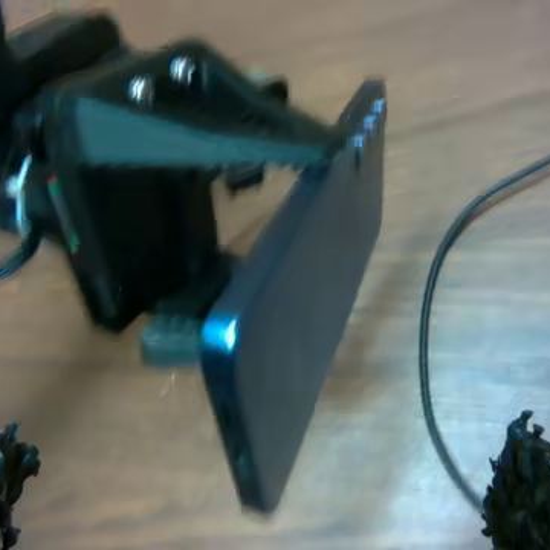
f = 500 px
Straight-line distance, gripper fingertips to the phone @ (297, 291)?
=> About 46 mm.
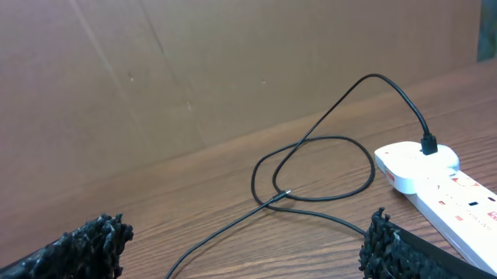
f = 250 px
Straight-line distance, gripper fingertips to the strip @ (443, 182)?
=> About 281 mm.
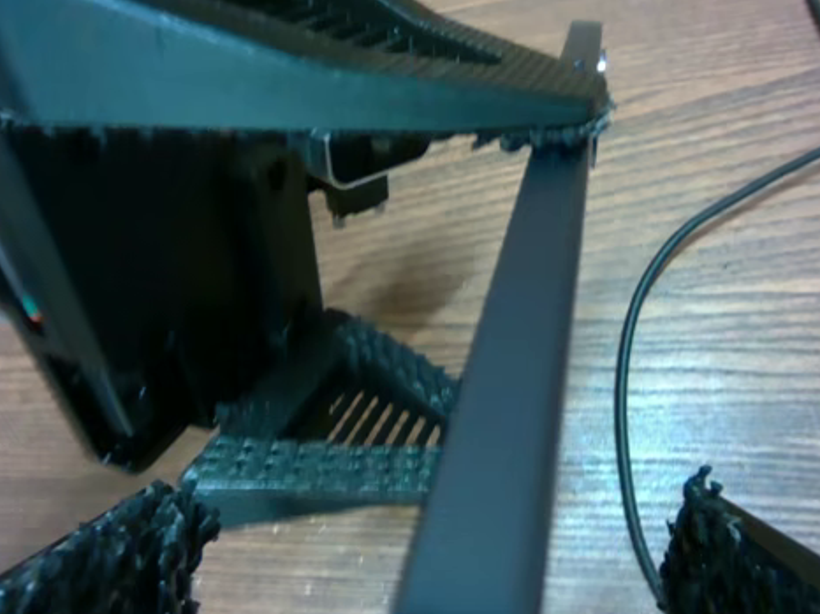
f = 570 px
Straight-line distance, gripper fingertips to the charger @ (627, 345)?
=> About 172 mm.
